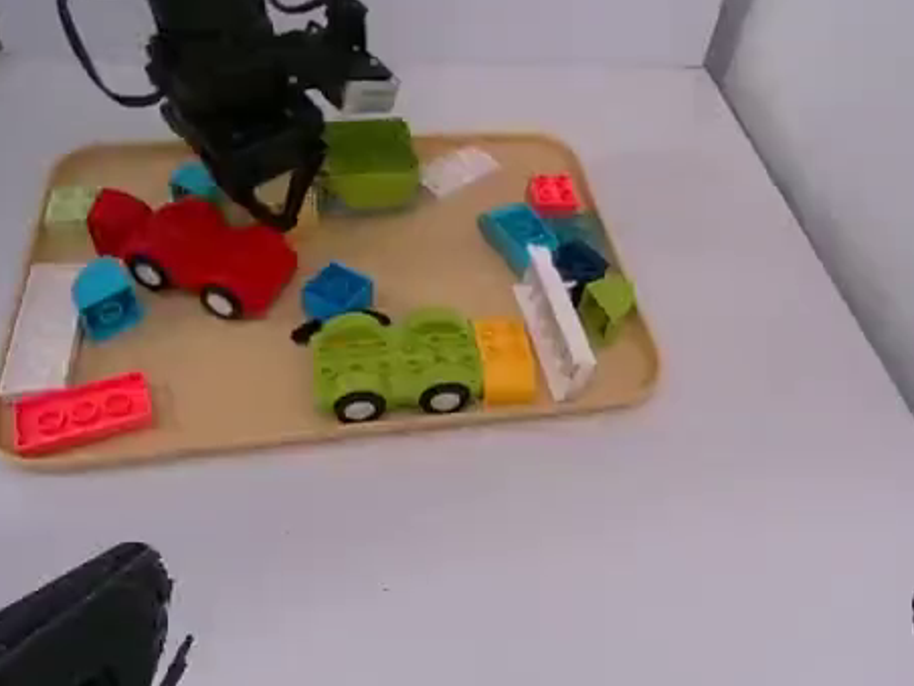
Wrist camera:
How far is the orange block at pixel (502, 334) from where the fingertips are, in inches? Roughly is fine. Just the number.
16

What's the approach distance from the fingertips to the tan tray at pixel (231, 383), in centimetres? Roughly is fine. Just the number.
32

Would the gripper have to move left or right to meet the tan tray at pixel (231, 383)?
left

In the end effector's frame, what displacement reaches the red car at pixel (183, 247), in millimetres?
left by 220, down by 111, forward by 371

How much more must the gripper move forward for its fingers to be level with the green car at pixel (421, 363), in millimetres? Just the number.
324

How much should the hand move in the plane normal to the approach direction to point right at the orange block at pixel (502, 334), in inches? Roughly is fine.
left by 1, down by 6

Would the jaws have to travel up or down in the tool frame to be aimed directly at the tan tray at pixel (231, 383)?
down

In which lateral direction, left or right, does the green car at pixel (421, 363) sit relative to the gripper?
left

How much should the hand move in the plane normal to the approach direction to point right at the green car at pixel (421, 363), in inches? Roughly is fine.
left by 3, down by 6

